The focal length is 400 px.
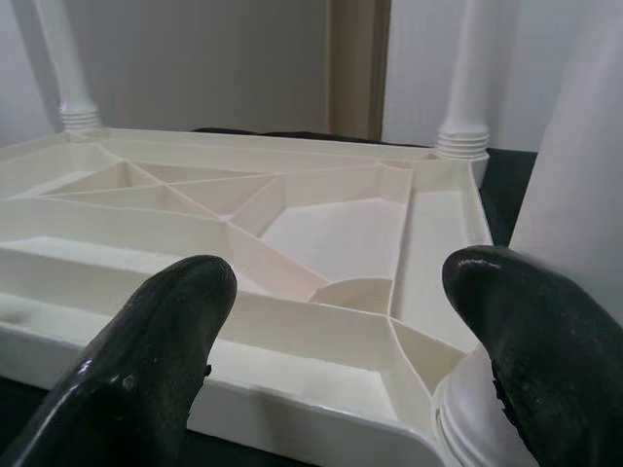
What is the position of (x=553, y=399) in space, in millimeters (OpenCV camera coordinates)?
(40, 28, 64)

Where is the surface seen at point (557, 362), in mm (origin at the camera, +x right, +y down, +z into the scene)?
(40, 22, 64)

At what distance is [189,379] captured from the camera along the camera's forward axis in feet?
0.24

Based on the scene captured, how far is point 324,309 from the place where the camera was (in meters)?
0.16

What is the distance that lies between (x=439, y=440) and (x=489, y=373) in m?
0.02

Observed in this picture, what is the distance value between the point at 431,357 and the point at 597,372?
9.0cm

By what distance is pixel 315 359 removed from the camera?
164 mm

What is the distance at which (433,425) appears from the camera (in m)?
0.11

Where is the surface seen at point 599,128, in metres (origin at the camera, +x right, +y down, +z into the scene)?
(0.055, -0.019, 0.075)

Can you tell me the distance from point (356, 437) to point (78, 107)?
0.48m

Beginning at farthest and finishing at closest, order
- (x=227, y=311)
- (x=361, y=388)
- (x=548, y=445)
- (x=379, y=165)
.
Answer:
(x=379, y=165) → (x=361, y=388) → (x=227, y=311) → (x=548, y=445)

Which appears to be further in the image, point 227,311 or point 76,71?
point 76,71

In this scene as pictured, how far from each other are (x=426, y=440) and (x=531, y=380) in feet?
0.15

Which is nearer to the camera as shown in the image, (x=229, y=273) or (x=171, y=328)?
(x=171, y=328)

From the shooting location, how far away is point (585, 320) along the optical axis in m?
0.06

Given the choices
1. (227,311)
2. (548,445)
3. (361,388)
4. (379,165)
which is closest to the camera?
(548,445)

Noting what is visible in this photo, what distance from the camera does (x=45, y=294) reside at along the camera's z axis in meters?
0.20

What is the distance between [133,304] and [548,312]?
7.2cm

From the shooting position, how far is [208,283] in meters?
0.09

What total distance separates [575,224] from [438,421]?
0.06 metres

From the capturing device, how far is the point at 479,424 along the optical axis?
0.09m

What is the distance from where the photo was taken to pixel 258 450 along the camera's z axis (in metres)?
0.13

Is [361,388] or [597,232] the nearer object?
[597,232]
